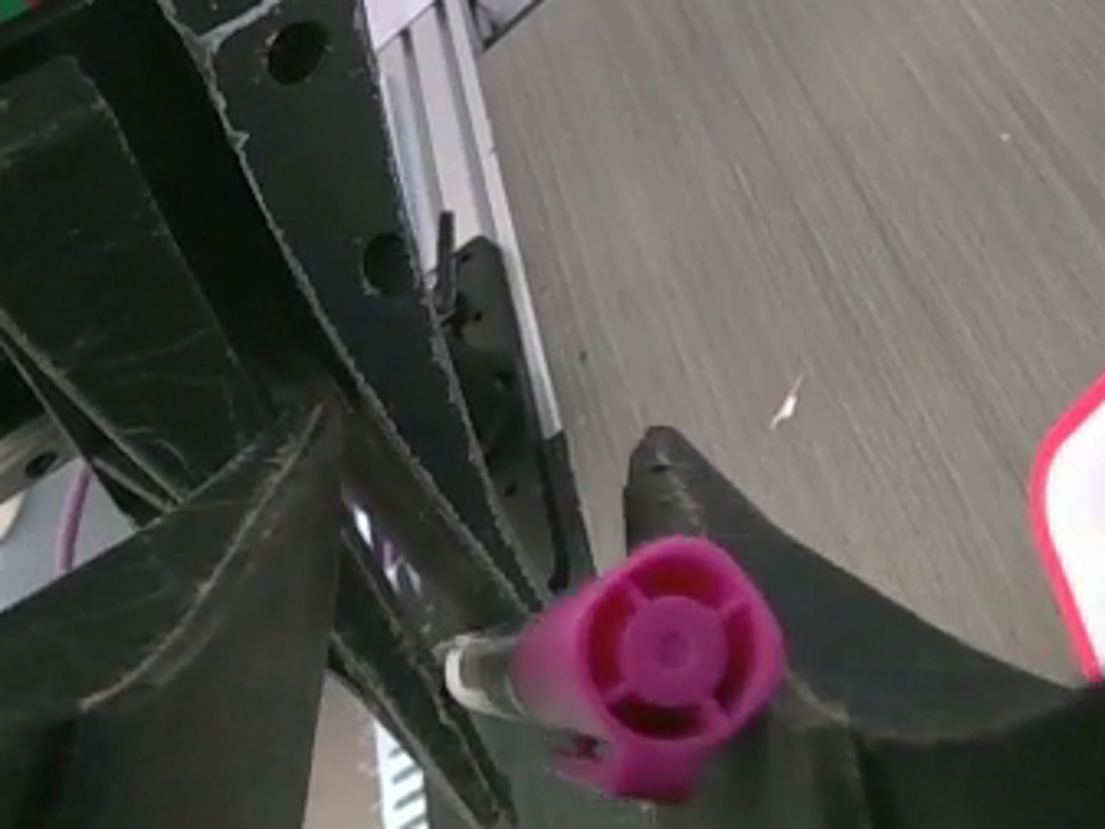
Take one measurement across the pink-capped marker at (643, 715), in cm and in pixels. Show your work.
Physical size ≈ 1.6 cm
Edges: (581, 589), (684, 797)
Size in the image = √((684 - 581)² + (797 - 589)²) = 232 px
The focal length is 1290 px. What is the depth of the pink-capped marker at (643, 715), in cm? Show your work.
Distance from the camera = focal length × physical size / size in the image = 1290 × 1.6 / 232 = 8.9 cm
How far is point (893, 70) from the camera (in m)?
0.52
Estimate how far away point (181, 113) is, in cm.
14.8
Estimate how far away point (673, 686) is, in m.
0.09
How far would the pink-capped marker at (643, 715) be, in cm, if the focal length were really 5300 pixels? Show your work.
Distance from the camera = focal length × physical size / size in the image = 5300 × 1.6 / 232 = 36.6 cm
